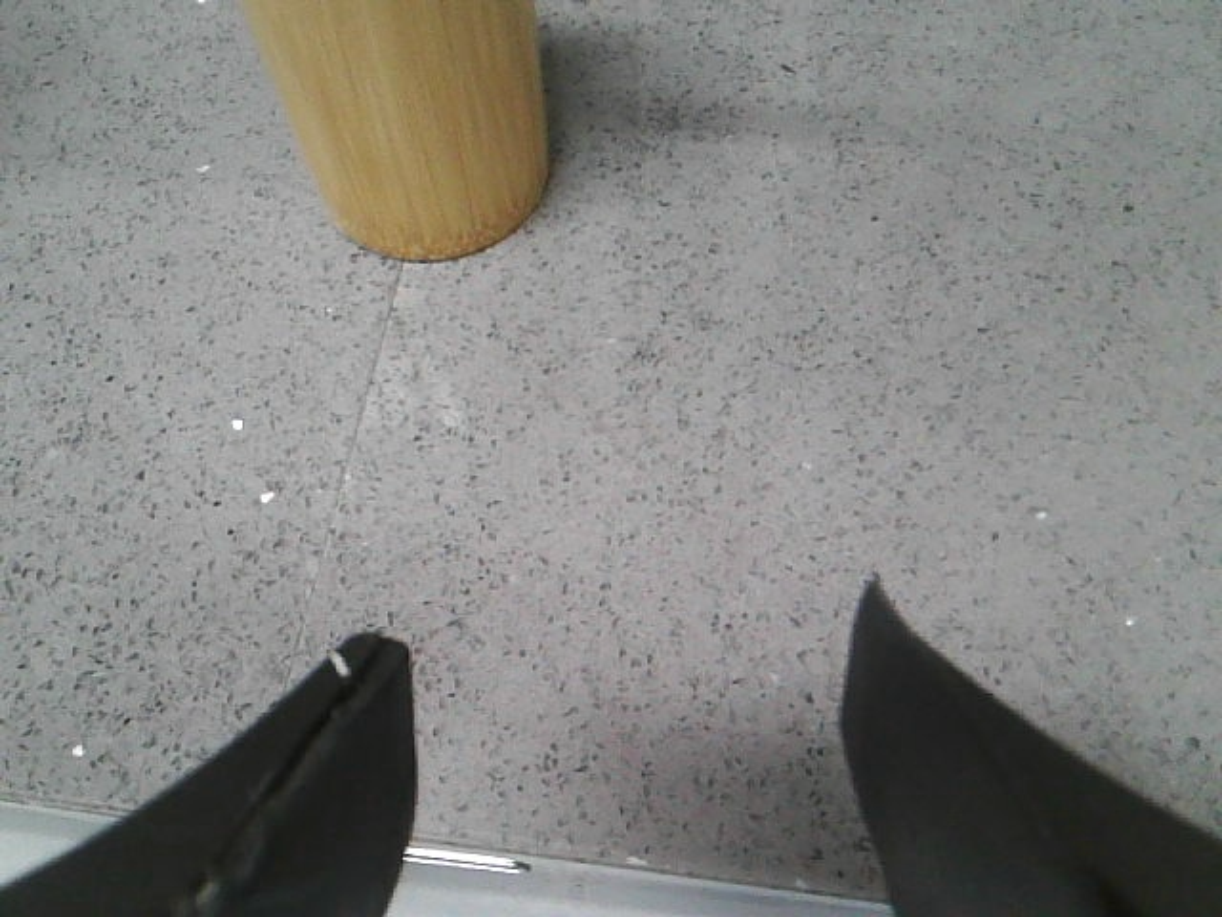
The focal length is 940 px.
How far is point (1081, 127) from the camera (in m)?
0.331
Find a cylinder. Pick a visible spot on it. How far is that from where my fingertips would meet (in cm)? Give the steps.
Where the fingertips would meet: at (629, 694), depth: about 11.7 cm
Cylinder: at (413, 96), depth: about 25.8 cm
Forward = object depth - fingertip depth = 25.8 - 11.7 = 14.1 cm
Right of the fingertips: about -5.5 cm
Down from the fingertips: about -12.5 cm
Total distance = sqrt(forward^2 + right^2 + down^2) = sqrt(14.1^2 + (-5.5)^2 + (-12.5)^2) = 19.6 cm
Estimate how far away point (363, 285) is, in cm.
30.9
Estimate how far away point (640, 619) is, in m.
0.254
